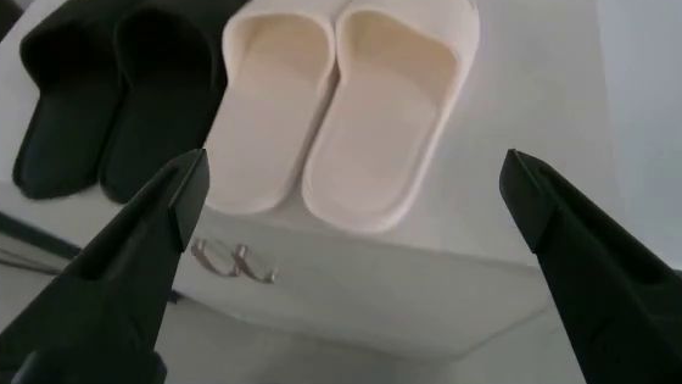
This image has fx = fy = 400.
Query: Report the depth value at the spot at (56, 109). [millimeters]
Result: 346 millimeters.
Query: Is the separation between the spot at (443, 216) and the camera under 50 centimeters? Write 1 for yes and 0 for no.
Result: 1
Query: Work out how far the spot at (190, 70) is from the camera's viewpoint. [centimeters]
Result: 34.5 centimeters.
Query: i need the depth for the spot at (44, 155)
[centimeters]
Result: 32.8 centimeters.
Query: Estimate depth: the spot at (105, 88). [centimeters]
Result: 34.9 centimeters.
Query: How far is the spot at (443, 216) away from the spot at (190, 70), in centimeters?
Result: 24.8 centimeters.
